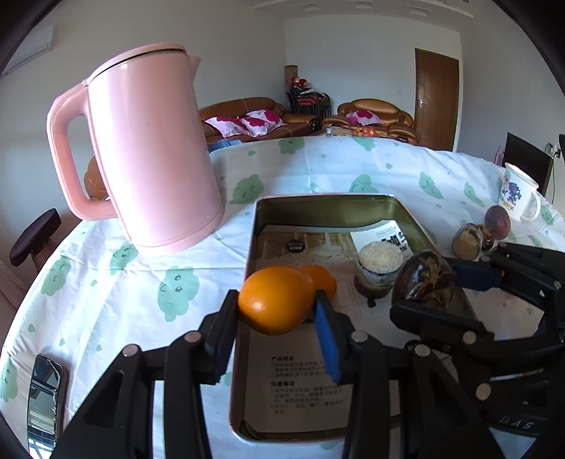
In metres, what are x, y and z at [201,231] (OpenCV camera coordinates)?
(-0.087, -0.011, 0.240)

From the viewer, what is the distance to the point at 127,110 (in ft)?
0.444

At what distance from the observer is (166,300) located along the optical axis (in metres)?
0.175

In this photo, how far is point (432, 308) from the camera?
8.9cm

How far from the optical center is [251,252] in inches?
6.22

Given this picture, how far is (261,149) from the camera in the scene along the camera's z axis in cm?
33.4

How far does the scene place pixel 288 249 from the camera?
21.3 cm

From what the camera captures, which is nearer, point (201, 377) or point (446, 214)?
point (201, 377)

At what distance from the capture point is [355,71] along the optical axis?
2896 mm

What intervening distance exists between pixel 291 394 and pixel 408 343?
9.2cm

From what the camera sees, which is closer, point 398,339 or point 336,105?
point 398,339

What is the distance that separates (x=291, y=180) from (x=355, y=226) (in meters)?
0.131

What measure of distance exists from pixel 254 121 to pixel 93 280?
264.7cm

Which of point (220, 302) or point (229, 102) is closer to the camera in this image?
point (220, 302)

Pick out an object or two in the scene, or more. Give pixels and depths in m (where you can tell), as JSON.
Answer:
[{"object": "pink kettle", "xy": [148, 152], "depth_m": 0.169}, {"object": "phone", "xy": [44, 395]}, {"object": "metal tray", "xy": [325, 208], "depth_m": 0.219}, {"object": "mug", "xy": [517, 192]}]

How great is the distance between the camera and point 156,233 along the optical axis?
0.215m

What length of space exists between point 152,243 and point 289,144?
0.852 feet

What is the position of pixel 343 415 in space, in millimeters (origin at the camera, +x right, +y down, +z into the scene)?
(41, 106, 95)
